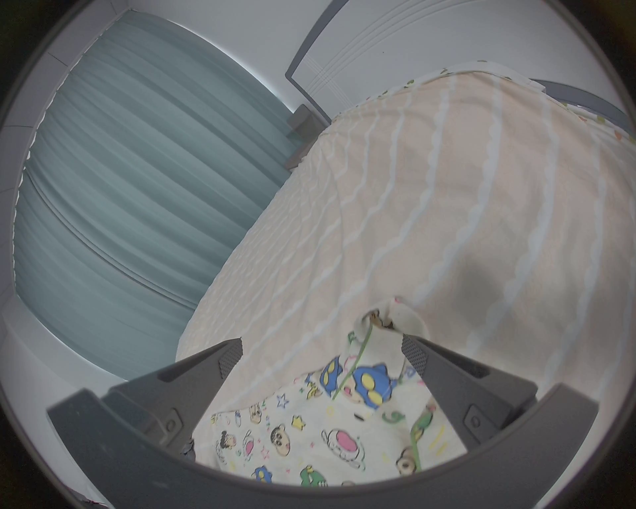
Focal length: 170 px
- larger camera distance the point at column 305, row 130 or the point at column 420, row 297: the point at column 305, row 130
- estimated depth of the point at column 261, row 199: 124.2 cm
- camera range to the point at column 196, row 297: 123.4 cm
